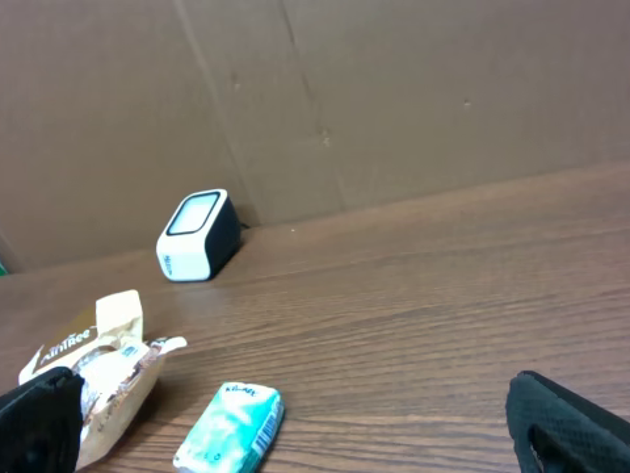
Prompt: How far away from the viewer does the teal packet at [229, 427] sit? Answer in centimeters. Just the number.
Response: 30.3

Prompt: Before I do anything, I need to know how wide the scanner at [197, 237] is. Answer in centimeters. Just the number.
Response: 14.0

